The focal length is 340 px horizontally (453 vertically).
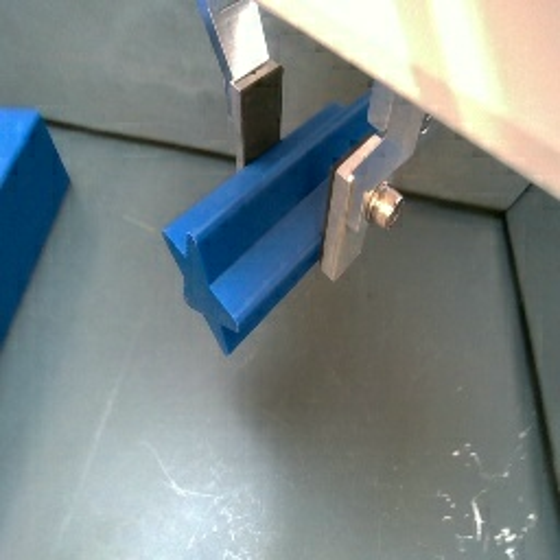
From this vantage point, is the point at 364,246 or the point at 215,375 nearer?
the point at 215,375

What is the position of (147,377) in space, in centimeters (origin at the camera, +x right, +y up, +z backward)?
(-7.7, -4.3, -20.9)

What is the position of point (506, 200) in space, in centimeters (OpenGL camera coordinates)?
(18.2, 4.8, -26.5)

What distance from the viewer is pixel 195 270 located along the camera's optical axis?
125mm

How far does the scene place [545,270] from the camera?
8.93 inches

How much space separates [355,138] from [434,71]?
96 millimetres

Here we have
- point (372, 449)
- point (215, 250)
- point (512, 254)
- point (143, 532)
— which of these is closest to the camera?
point (215, 250)

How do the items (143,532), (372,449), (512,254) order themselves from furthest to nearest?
1. (512,254)
2. (372,449)
3. (143,532)

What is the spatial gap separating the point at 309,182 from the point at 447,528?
0.491ft

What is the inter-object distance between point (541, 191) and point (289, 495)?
0.805 feet

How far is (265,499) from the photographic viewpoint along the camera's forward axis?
0.179 meters

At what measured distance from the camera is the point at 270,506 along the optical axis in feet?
0.583

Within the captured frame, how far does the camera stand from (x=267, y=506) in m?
0.178

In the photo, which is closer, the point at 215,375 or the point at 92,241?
the point at 215,375

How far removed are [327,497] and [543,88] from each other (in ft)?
0.546

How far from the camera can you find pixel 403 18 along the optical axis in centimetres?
6.7

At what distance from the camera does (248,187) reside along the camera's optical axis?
0.426 ft

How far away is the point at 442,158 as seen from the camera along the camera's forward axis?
0.267 metres

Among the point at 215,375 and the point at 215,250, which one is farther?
the point at 215,375

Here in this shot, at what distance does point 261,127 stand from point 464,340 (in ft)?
0.563

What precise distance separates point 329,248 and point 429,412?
0.122m

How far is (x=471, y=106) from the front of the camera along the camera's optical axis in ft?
0.208

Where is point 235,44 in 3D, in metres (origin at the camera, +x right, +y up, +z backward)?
(-0.015, 0.069, -0.132)
